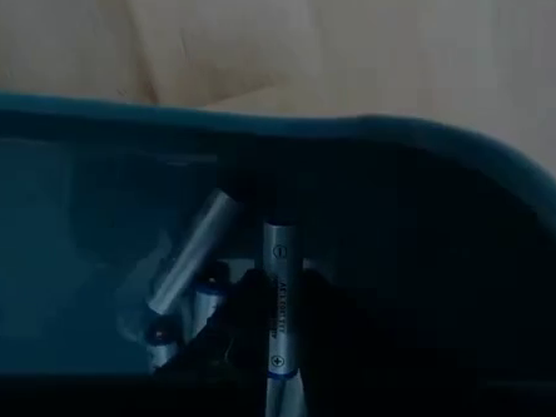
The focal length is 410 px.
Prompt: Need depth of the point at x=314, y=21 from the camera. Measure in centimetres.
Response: 10.9 cm

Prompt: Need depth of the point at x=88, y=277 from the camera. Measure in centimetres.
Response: 11.4 cm

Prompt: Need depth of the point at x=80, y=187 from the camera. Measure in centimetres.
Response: 10.7 cm

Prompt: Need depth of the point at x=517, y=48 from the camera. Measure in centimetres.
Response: 11.5 cm

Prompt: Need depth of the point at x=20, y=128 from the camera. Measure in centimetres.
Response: 10.3 cm

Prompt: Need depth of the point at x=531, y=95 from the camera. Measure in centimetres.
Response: 11.9 cm

